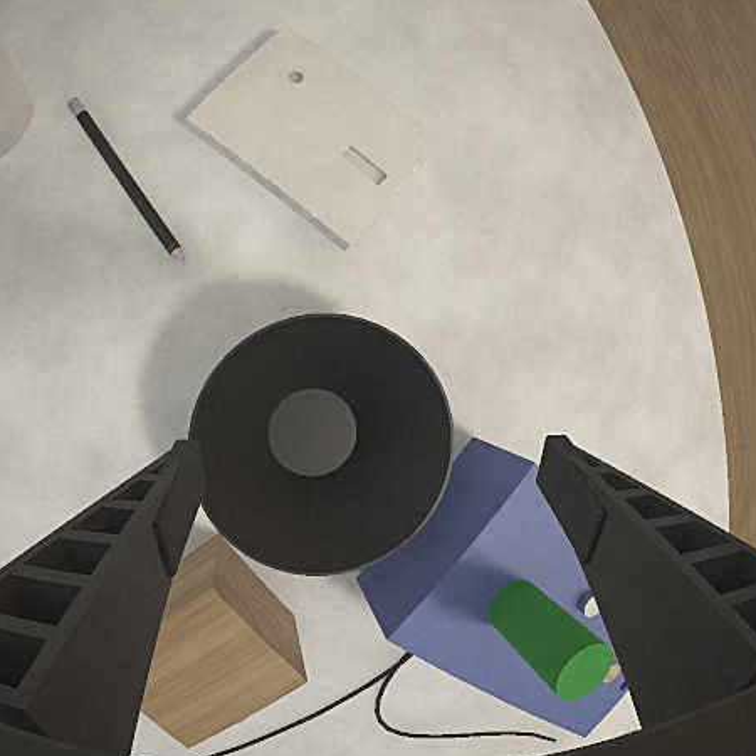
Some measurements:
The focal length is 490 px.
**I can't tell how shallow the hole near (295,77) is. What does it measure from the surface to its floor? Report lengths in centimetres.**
0.5

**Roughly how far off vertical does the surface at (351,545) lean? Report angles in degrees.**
36

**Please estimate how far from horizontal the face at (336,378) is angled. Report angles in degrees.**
51

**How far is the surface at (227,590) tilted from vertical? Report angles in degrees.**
1

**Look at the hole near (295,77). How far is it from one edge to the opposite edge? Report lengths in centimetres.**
0.8

